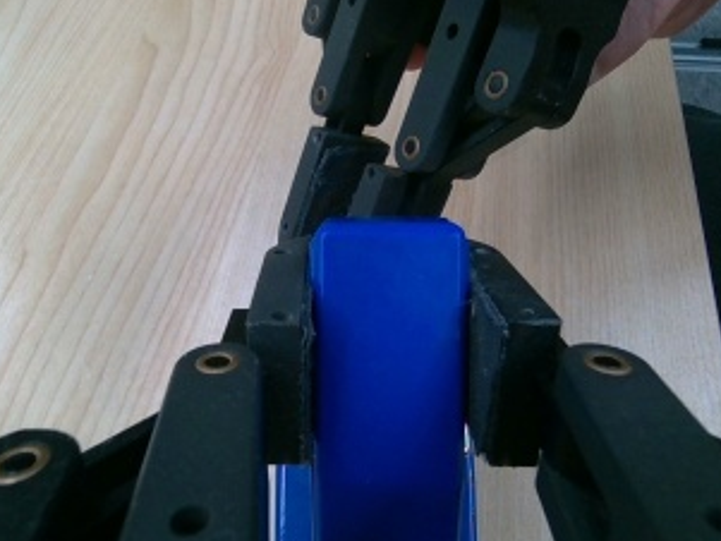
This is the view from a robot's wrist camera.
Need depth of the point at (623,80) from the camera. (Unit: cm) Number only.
23.2

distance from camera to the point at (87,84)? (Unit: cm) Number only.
25.1

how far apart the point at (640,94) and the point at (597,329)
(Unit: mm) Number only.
114

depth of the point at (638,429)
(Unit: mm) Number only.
60

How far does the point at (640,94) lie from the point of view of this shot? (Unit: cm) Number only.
22.8

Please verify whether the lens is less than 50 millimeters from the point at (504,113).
no

